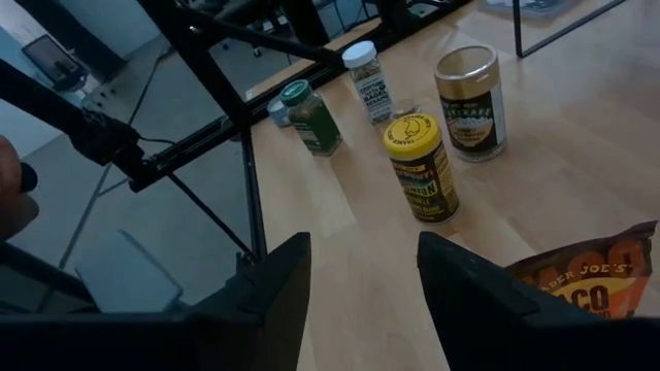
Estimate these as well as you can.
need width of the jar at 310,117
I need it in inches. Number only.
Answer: 2.1
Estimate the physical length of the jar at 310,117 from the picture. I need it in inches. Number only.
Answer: 4.5
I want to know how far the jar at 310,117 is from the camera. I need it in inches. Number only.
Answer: 18.0
